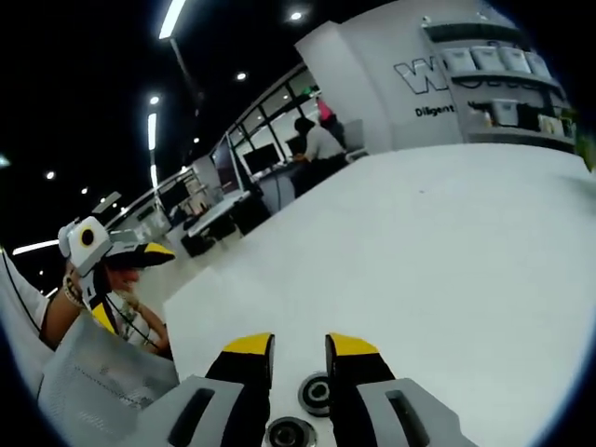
How far away does the spot at <193, 289> sit from the point where this was shot in mm? Answer: 451 mm
Find out if the spot at <408, 265> is farther than 580 mm from the camera
(Y/N) Answer: N
Who's closer to the camera, the spot at <193, 304> or the spot at <367, 138>? Answer: The spot at <193, 304>
From where this photo was taken, how far away is the spot at <349, 109> in mm? Answer: 1968 mm
how far away is the spot at <199, 320> from the camera in this shot
Report lengths in mm. Answer: 318 mm
How far away from the viewer does the spot at <332, 185> sit in mm? Answer: 741 mm
How far from the spot at <193, 304> is the spot at <199, 320> in mm? Answer: 81 mm
Calculate the distance from the spot at <349, 109> to the spot at <408, 265>. Report lengths in mm. Answer: 2388 mm
